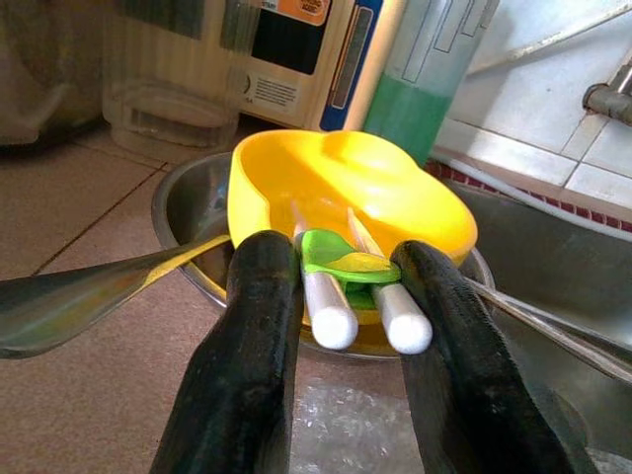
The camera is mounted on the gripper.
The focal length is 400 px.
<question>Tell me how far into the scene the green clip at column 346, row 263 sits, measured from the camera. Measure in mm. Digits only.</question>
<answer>95</answer>
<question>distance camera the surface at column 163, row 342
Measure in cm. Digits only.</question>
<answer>15.0</answer>
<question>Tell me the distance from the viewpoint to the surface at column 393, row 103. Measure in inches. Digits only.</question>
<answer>11.6</answer>
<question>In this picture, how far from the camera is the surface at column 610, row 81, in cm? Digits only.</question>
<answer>43.8</answer>
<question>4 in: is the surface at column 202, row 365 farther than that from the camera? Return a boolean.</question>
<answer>false</answer>
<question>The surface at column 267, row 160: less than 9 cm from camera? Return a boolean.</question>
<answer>false</answer>
